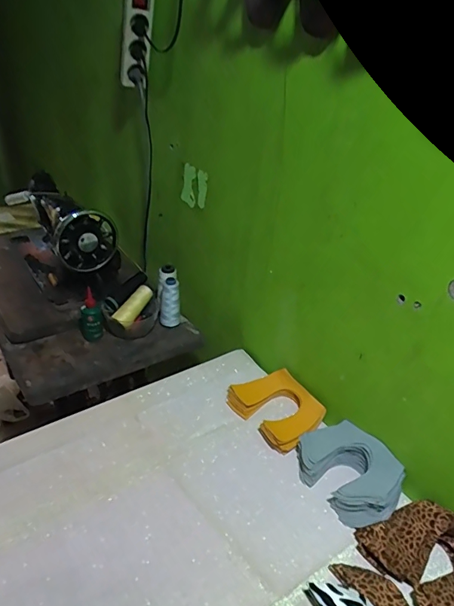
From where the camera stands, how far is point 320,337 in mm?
763

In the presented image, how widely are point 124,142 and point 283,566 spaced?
39.04 inches

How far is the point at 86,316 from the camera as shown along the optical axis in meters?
0.909

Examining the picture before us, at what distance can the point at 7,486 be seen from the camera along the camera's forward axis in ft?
2.064

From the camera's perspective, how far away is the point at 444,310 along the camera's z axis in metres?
0.553

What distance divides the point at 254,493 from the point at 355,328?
0.971 feet

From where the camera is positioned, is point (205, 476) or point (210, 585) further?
point (205, 476)

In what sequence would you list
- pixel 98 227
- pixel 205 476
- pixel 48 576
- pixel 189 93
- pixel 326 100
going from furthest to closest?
pixel 98 227 → pixel 189 93 → pixel 205 476 → pixel 326 100 → pixel 48 576

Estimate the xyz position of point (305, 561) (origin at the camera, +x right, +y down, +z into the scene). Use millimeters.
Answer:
(105, 345, 577)

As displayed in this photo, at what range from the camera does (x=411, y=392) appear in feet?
2.083

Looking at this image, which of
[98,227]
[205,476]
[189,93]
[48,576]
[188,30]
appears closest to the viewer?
[48,576]

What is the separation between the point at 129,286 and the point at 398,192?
1.964ft

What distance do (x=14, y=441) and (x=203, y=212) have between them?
0.565 meters

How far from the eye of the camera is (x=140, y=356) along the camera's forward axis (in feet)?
3.070

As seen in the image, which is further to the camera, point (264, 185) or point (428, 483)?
point (264, 185)

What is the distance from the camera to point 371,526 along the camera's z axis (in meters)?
0.612

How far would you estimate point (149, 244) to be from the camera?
112.9cm

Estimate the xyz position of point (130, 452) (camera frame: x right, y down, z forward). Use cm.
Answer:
(-15.6, 24.2, 70.3)

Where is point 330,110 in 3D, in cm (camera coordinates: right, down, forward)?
(13.7, -25.4, 61.6)

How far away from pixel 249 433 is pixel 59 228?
1.771ft

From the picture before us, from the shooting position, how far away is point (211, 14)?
72.9 centimetres

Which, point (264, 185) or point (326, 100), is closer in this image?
point (326, 100)

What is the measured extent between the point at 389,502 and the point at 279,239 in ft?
1.438
